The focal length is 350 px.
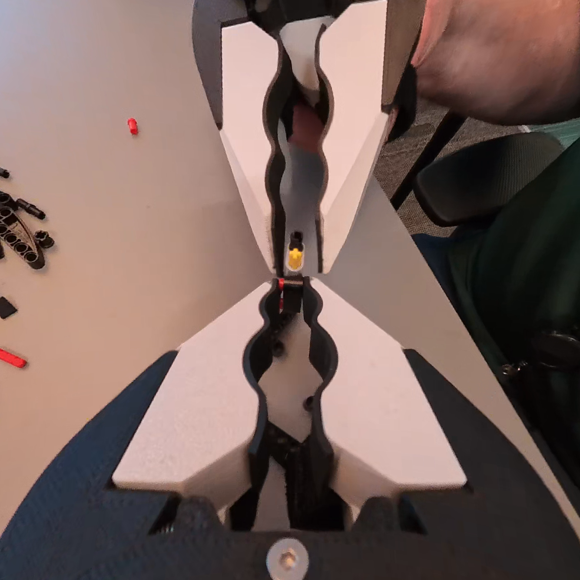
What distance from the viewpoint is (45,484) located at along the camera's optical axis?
6.0cm

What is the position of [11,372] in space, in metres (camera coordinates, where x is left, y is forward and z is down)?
(0.139, 0.171, 0.043)

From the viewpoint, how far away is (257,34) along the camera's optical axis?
15.1 cm

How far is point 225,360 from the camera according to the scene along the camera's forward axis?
90 millimetres

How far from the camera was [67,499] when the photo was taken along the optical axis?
0.189ft

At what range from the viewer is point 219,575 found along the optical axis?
0.044 meters

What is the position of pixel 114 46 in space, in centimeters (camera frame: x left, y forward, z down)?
(13.4, 28.6, -18.3)

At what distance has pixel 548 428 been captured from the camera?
0.250 meters

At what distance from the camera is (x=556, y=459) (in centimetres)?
25.6

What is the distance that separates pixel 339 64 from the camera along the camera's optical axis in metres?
0.142

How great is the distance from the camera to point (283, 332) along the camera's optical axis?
0.684 feet

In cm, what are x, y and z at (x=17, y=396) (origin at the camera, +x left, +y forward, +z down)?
(13.3, 16.7, 5.3)

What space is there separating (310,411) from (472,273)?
0.757 feet
